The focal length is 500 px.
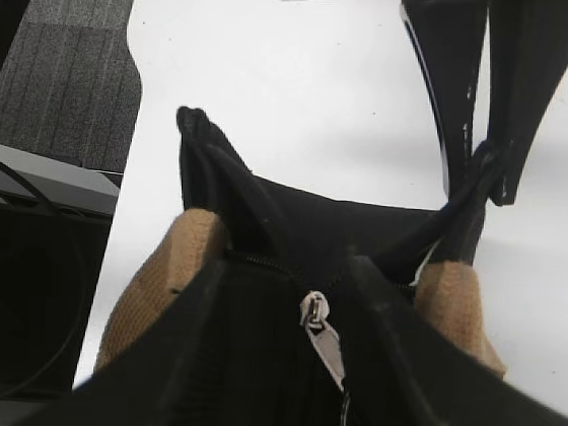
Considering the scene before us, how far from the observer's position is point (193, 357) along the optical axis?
80 millimetres

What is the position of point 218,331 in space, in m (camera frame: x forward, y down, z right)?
(0.104, 0.024, -0.013)

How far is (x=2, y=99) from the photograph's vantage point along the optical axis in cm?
127.3

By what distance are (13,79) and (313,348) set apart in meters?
1.38

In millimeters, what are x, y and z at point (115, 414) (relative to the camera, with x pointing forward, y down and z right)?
(64, 25, -21)

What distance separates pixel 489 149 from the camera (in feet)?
0.48

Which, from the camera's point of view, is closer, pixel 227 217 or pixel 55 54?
pixel 227 217

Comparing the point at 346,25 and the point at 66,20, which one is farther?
the point at 66,20

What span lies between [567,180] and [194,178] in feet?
0.97

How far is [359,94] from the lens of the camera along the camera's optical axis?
385mm

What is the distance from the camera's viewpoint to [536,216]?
34.8 centimetres

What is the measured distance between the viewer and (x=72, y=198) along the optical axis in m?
0.84

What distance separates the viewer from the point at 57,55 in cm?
128.8

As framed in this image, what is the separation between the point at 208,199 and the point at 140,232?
0.745 ft

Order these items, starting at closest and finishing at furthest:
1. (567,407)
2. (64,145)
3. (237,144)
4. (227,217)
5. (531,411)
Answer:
(531,411) → (227,217) → (567,407) → (237,144) → (64,145)

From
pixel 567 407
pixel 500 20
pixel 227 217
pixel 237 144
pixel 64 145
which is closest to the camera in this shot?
pixel 500 20

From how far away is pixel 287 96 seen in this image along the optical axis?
390 millimetres

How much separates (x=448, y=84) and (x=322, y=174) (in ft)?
0.77

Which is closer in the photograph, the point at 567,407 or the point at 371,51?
the point at 567,407

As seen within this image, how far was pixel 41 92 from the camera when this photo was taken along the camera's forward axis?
1.27 meters

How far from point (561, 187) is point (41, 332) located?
64.6 cm

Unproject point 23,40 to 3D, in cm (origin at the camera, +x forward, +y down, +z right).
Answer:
(131.2, -45.4, -68.2)

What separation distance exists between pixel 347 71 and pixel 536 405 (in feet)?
1.16
